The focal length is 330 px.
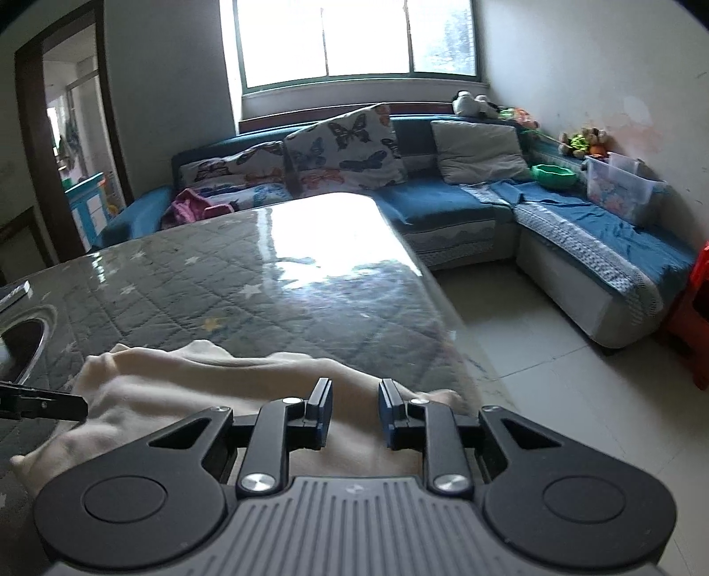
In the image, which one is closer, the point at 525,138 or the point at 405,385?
the point at 405,385

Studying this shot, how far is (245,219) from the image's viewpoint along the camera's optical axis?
50.0 cm

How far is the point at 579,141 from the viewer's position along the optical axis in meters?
1.435

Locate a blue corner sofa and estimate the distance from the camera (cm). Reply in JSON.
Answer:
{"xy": [576, 231], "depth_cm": 108.7}

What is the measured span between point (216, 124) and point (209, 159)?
266mm

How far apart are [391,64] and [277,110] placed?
1024 mm

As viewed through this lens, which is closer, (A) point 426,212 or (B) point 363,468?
(B) point 363,468

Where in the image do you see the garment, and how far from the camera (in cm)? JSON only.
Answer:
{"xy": [199, 377], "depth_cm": 19.3}

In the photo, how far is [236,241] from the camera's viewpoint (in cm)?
43.0

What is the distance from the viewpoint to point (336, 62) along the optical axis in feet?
6.842

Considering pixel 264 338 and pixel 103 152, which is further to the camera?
pixel 103 152

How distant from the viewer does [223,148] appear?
5.276 feet

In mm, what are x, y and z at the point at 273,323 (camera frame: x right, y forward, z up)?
(-70, 274, -12)

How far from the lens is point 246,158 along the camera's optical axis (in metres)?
1.570

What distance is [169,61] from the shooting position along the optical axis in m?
1.287

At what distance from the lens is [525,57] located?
5.403ft

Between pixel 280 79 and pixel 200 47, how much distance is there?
35.43 inches

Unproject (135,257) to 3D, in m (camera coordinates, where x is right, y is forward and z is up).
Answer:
(-0.356, 0.442, 0.084)

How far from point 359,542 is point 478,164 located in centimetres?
202.1
